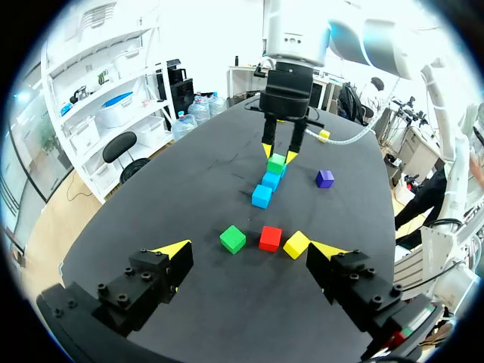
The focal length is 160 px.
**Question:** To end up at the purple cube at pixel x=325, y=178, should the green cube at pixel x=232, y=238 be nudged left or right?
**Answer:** Right.

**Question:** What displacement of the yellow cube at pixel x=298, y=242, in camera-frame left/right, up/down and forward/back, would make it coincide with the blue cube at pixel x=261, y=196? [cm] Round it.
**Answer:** 5 centimetres left, 7 centimetres up, 6 centimetres forward.

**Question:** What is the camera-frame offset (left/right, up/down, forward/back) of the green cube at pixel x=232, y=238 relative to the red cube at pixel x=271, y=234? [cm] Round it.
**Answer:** 6 centimetres left, 0 centimetres down, 1 centimetre back.

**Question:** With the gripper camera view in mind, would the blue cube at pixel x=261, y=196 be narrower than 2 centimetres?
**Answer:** No.

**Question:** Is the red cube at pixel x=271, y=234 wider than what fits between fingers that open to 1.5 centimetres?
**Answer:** Yes.

